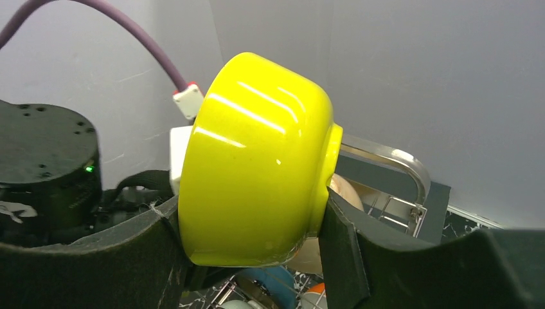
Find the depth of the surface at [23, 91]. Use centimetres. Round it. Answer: The depth is 58 cm.
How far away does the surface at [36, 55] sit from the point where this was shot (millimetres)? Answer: It's 578 mm away.
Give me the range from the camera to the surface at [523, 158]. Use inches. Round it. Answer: About 23 in from the camera.
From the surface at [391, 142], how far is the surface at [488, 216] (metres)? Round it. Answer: Around 0.29 m, point to point.
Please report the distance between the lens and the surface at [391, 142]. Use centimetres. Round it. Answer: 75 cm from the camera.
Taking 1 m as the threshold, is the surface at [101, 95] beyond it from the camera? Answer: no
